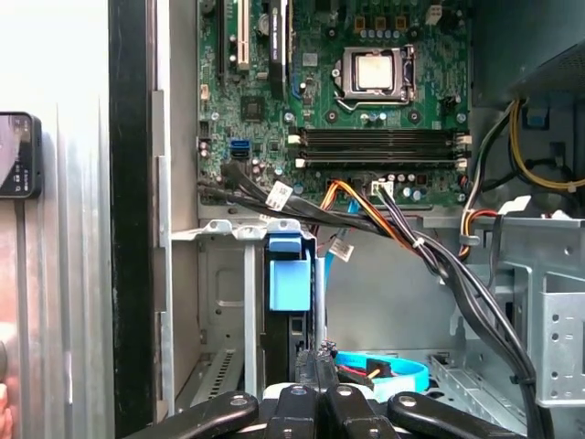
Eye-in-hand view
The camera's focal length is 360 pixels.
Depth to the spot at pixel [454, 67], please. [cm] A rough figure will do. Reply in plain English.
In this image, the depth of the spot at pixel [454, 67] is roughly 33 cm.
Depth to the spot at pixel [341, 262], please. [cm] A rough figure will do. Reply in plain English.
In this image, the depth of the spot at pixel [341, 262] is roughly 35 cm.
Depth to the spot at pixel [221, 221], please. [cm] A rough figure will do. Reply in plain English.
In this image, the depth of the spot at pixel [221, 221] is roughly 18 cm.
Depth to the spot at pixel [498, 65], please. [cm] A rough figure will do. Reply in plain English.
In this image, the depth of the spot at pixel [498, 65] is roughly 29 cm.
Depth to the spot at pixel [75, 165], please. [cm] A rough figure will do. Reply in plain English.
In this image, the depth of the spot at pixel [75, 165] is roughly 34 cm.
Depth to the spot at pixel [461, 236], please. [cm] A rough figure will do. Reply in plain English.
In this image, the depth of the spot at pixel [461, 236] is roughly 31 cm.
